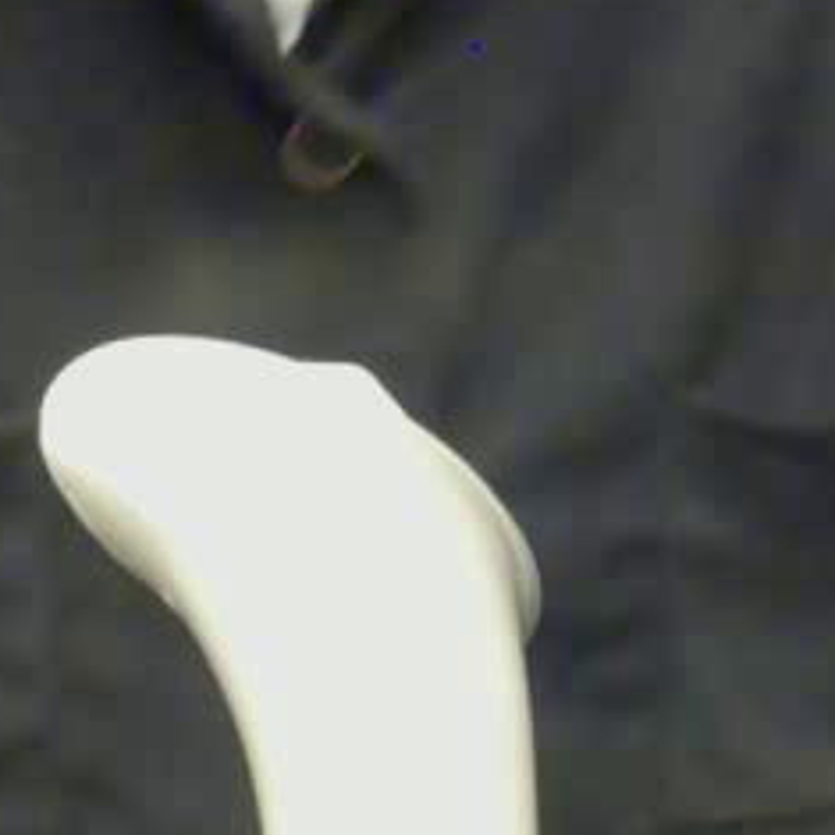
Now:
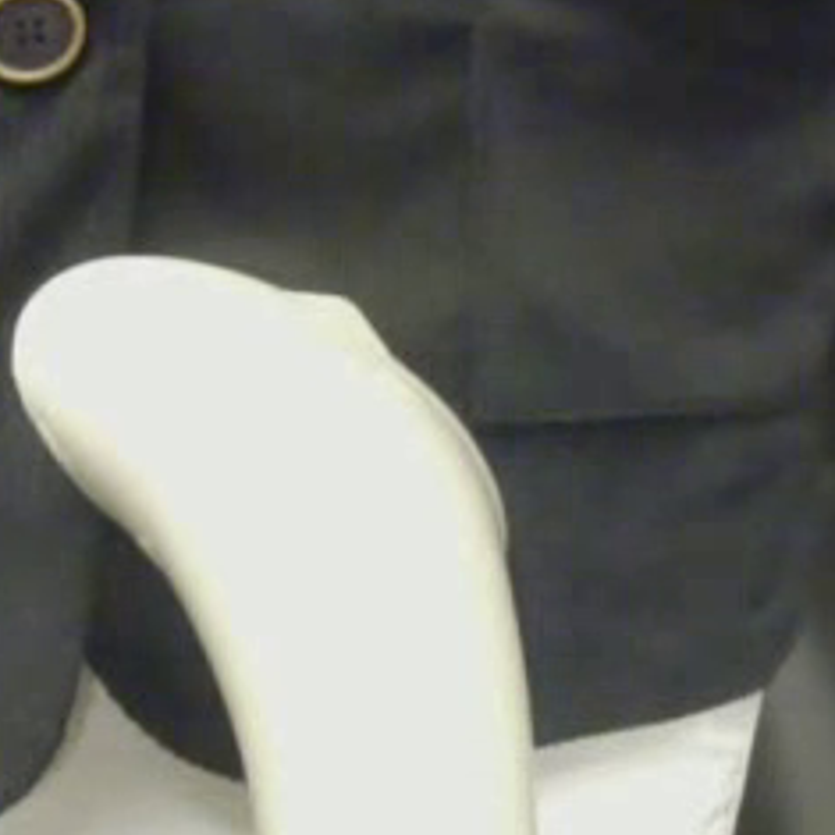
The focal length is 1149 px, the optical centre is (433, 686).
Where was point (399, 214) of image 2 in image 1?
[606, 668]
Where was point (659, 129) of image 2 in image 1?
[792, 604]
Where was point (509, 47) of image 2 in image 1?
[689, 555]
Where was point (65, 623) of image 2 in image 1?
out of view
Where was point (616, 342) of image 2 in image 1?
[760, 757]
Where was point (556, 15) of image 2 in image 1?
[721, 528]
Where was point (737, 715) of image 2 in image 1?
out of view
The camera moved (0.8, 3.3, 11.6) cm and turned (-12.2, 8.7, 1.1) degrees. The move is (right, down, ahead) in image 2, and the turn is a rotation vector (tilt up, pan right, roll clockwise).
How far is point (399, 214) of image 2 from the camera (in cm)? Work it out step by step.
In image 1: (606, 668)
Lens distortion: too large to triangulate
Depth by eye ≈ 20.6 cm
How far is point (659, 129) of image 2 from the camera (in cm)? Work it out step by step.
In image 1: (792, 604)
Lens distortion: too large to triangulate
Depth by eye ≈ 20.5 cm
